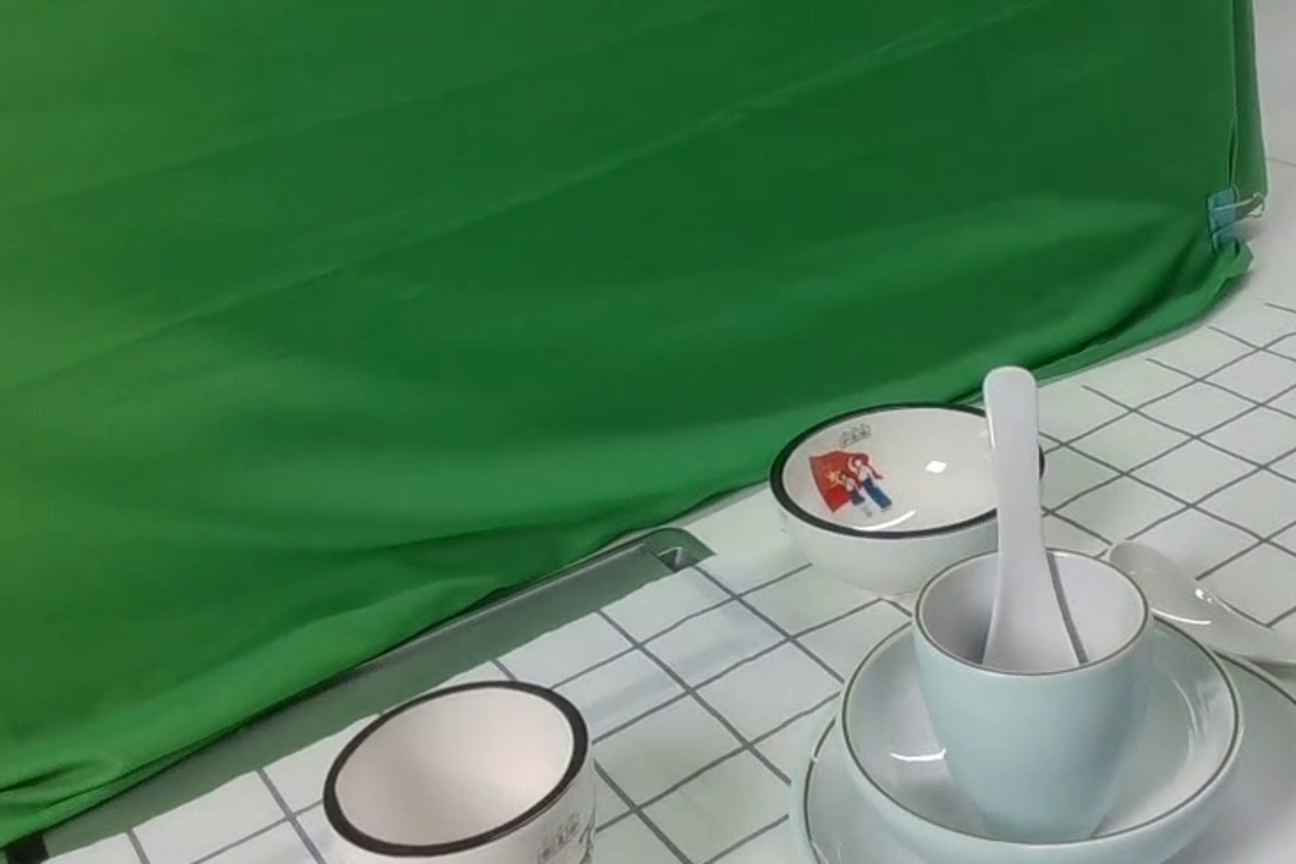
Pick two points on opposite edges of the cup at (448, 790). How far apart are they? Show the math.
Real span ≈ 7.8 cm
Opposite edges: (324, 790), (594, 790)
Span in the image = 594 - 324 = 270 px
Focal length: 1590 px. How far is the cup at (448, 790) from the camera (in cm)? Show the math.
Distance from the camera = focal length * real span / span in the image = 1590 * 7.8 / 270 = 45.9 cm
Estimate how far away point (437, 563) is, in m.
0.67
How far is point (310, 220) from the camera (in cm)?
61.9
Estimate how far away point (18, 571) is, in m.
0.58
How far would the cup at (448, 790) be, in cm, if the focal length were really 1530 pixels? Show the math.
Distance from the camera = focal length * real span / span in the image = 1530 * 7.8 / 270 = 44.2 cm
